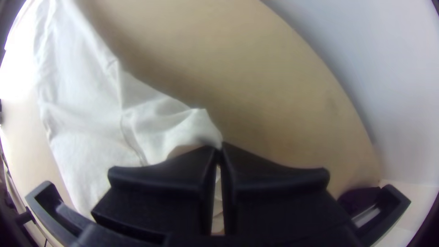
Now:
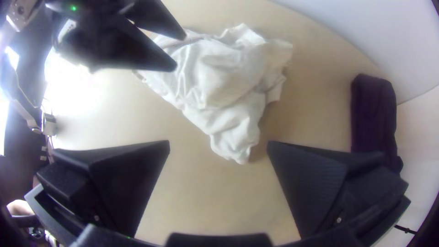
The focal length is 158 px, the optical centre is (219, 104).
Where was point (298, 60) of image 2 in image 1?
[286, 164]
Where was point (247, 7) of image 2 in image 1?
[237, 19]
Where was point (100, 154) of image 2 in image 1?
on the gripper
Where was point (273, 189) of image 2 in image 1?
out of view
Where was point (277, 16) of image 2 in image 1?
[287, 57]
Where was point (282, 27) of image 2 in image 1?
[288, 86]
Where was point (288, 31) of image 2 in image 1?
[293, 99]
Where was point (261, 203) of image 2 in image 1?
out of view
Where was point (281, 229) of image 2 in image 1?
out of view
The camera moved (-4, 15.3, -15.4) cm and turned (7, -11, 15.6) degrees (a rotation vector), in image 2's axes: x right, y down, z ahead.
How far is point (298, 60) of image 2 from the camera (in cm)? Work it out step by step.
In image 1: (286, 164)
Lens distortion: too large to triangulate
Estimated depth ~ 29.0 cm
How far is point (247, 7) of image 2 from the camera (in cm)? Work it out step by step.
In image 1: (237, 19)
Lens distortion: too large to triangulate
Estimated depth ~ 33.6 cm
